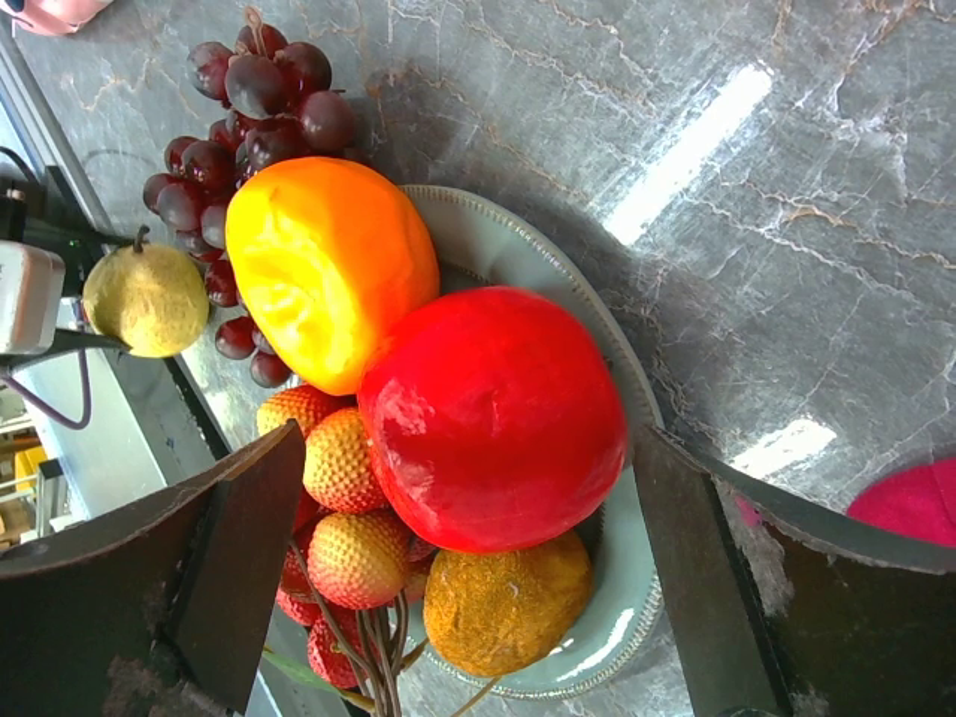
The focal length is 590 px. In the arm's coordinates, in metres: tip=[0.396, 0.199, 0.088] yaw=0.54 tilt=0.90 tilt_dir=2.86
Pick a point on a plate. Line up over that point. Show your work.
Plate: pixel (486, 245)
Going straight down, the gripper lands at: (467, 441)
Offset right in the picture: about -0.040 m, ignoring height (the point only appears right of the landing spot because of the viewpoint)
Offset up in the picture: about 0.045 m
Picture right, in the arm's axes = (cos(yaw), sin(yaw)) = (cos(0.54), sin(0.54)) = (0.858, 0.514)
Picture up, in the arm's axes = (-sin(yaw), cos(yaw)) = (-0.514, 0.858)
Move = offset right * picture right + offset up * picture up = -0.040 * (0.858, 0.514) + 0.045 * (-0.514, 0.858) = (-0.057, 0.018) m
New position = tip + move = (0.396, 0.199) + (-0.057, 0.018) = (0.339, 0.217) m
Length of the move = sqrt((-0.057)^2 + 0.018^2) = 0.060 m
Already lined up (within 0.02 m)? 0.060 >= 0.02, so no
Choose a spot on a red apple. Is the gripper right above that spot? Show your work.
Red apple: pixel (493, 411)
Going straight down, the gripper lands at: (467, 441)
Offset right in the picture: about 0.005 m
Offset up in the picture: about 0.008 m
Picture right, in the arm's axes = (cos(yaw), sin(yaw)) = (cos(0.54), sin(0.54)) = (0.858, 0.514)
Picture up, in the arm's axes = (-sin(yaw), cos(yaw)) = (-0.514, 0.858)
Move = offset right * picture right + offset up * picture up = 0.005 * (0.858, 0.514) + 0.008 * (-0.514, 0.858) = (0.000, 0.009) m
New position = tip + move = (0.396, 0.199) + (0.000, 0.009) = (0.396, 0.208) m
Length of the move = sqrt(0.000^2 + 0.009^2) = 0.009 m
Lined up (within 0.02 m)? 0.009 < 0.02, so yes
